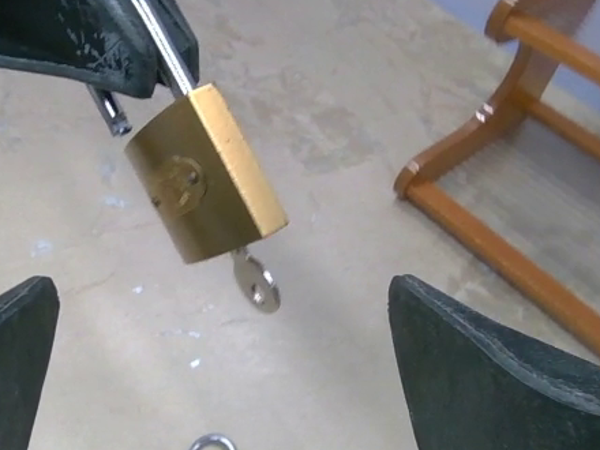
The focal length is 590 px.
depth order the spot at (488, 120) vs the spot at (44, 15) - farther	the spot at (488, 120)
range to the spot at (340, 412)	38.5 centimetres
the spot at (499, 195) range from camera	52.5 centimetres
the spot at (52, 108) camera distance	52.5 centimetres
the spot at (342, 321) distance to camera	42.7 centimetres
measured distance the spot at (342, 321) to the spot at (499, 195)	19.3 centimetres
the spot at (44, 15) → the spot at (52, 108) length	41.3 centimetres
